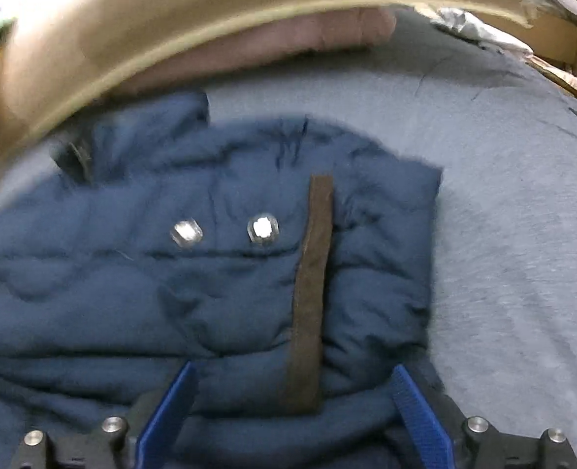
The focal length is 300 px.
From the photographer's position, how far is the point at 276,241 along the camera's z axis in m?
0.150

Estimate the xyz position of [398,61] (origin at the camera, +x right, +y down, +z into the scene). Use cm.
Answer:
(17.6, -29.0, 41.6)

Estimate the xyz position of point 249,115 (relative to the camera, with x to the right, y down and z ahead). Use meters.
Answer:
(-0.044, -0.137, 0.323)

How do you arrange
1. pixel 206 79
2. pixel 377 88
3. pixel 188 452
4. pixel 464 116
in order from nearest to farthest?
pixel 188 452
pixel 464 116
pixel 377 88
pixel 206 79

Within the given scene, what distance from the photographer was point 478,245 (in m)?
0.168

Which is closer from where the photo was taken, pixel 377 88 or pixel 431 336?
pixel 431 336

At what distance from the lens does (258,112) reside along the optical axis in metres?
0.325

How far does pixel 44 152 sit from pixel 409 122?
22.27 inches

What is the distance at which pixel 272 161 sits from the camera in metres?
0.194

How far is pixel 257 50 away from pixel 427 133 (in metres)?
0.331

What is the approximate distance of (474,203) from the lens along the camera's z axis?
0.632ft

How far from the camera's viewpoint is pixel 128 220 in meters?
0.165

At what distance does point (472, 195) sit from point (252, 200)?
0.162 m

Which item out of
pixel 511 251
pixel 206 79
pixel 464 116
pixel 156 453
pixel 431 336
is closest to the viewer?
pixel 156 453

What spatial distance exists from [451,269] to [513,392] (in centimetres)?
8.0

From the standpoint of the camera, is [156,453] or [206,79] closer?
[156,453]

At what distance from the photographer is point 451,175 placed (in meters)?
0.216

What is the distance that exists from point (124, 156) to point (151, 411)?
25.1 centimetres

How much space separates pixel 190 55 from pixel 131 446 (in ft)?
1.723

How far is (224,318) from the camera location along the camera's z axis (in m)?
0.131

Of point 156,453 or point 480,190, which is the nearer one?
point 156,453

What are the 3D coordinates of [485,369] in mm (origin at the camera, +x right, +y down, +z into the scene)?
(100, 64, 117)

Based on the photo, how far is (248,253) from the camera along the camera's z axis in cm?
14.8
